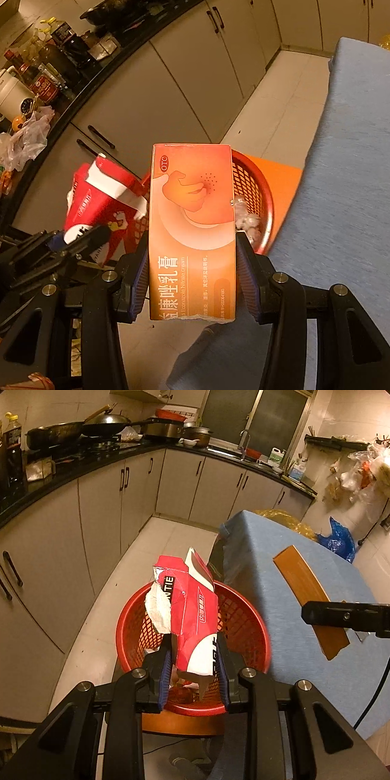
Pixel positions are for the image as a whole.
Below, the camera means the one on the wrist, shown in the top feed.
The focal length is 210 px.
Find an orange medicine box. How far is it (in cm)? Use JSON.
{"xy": [193, 229], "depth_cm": 10.5}
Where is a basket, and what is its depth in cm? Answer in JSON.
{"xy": [260, 195], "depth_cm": 24.6}
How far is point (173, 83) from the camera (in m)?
0.78
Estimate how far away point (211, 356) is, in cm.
17.0
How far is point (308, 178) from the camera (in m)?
0.22
